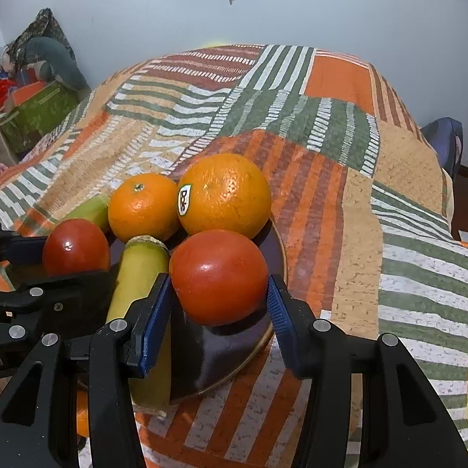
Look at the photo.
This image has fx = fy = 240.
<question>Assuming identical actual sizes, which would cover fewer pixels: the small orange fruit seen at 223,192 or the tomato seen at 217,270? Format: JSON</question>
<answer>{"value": "the small orange fruit"}</answer>
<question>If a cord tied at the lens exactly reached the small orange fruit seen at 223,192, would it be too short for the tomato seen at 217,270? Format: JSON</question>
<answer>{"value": "no"}</answer>
